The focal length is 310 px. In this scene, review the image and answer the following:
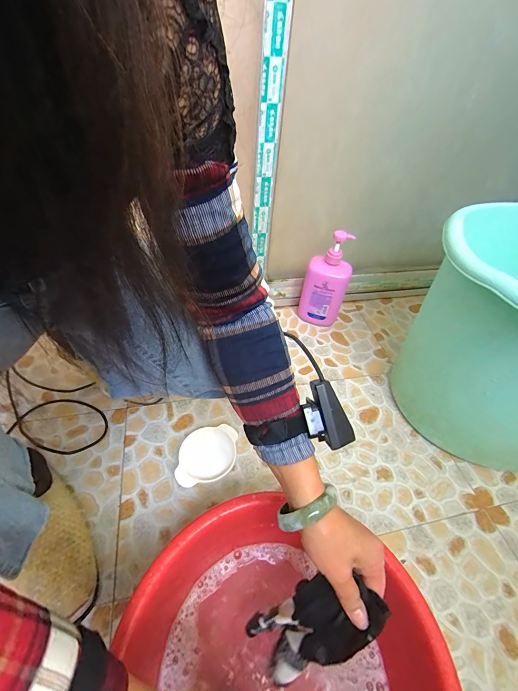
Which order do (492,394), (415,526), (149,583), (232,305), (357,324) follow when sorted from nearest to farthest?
(232,305)
(149,583)
(492,394)
(415,526)
(357,324)

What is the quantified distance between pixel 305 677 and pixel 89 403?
53.5cm

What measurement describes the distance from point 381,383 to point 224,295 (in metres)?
0.551

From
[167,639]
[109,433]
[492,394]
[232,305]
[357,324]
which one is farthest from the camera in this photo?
[357,324]

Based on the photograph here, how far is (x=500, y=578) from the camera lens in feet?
1.584

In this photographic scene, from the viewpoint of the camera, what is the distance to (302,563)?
45.2cm

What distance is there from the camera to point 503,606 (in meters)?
0.458

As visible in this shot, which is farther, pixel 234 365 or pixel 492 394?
pixel 492 394

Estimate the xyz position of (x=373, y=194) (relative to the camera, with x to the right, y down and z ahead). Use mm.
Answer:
(252, -335, 693)

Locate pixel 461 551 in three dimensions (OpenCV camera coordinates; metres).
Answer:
(0.321, 0.326, 0.504)

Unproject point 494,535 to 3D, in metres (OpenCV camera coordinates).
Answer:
(0.389, 0.313, 0.525)

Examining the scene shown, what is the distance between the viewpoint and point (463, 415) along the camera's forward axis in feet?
1.732

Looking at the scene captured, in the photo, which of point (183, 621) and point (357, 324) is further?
point (357, 324)

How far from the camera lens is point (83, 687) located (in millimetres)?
219

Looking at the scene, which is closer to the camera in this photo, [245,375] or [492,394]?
[245,375]

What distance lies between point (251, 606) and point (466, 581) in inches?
12.86

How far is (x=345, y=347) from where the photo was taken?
0.791 meters

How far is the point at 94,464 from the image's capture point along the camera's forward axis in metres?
0.543

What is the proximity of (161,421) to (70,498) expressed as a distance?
186 mm

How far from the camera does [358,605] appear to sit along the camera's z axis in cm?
30.3

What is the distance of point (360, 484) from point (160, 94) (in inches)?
23.55

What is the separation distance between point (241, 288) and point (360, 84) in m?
0.540

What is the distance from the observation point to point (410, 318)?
0.893 m
